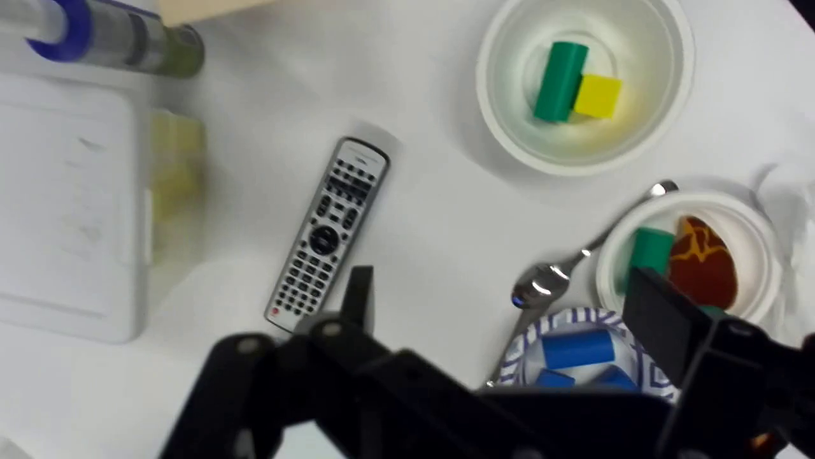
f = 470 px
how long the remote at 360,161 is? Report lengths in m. 0.206 meters or so.
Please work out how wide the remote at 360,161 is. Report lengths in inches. The remote at 360,161: about 2.0 inches.
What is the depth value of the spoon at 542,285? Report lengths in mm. Its depth is about 446 millimeters.
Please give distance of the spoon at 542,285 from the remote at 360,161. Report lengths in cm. Somewhere around 20.8 centimeters.
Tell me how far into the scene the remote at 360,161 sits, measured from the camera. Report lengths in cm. 42.5 centimeters from the camera.
